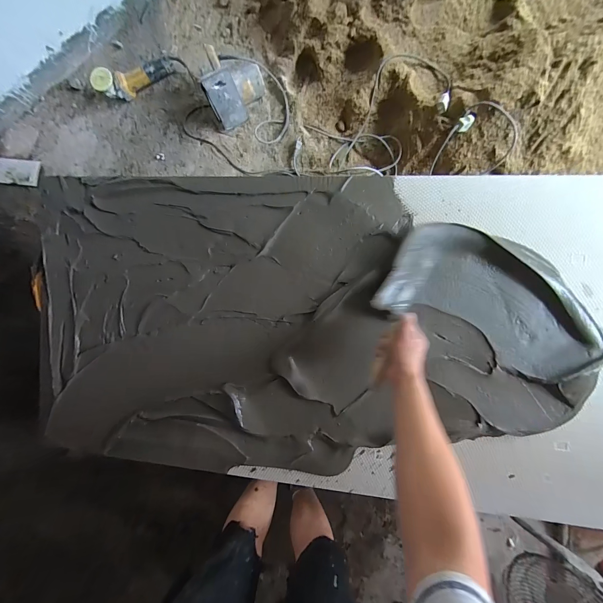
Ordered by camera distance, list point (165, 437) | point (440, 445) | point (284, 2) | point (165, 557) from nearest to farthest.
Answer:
point (440, 445) → point (165, 437) → point (284, 2) → point (165, 557)

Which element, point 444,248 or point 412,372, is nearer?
point 412,372

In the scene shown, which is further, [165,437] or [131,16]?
[131,16]

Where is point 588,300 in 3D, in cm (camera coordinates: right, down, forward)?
(58.6, -0.3, 57.5)

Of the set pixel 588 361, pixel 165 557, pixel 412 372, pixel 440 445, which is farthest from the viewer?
pixel 165 557

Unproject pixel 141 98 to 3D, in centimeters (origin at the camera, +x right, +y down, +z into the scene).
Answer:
(-60.0, -76.2, 105.8)

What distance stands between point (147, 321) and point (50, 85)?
1.095 meters

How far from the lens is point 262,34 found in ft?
3.204

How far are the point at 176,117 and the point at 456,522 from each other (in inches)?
53.27

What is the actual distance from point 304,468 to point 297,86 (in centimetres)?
118.6

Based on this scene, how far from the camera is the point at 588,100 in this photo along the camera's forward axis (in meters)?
0.730

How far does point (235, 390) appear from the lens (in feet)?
2.255

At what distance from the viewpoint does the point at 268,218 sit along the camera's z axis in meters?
0.660

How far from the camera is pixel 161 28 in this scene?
1.070m

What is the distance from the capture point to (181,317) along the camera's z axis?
2.369 feet

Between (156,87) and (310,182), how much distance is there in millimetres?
867

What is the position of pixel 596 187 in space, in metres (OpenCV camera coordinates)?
(0.612, -0.237, 0.586)

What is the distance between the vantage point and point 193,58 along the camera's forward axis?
3.412 ft

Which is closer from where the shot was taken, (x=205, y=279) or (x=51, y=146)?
(x=205, y=279)

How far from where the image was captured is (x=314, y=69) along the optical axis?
96.1 centimetres

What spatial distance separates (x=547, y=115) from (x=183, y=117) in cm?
114.7

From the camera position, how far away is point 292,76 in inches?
38.04
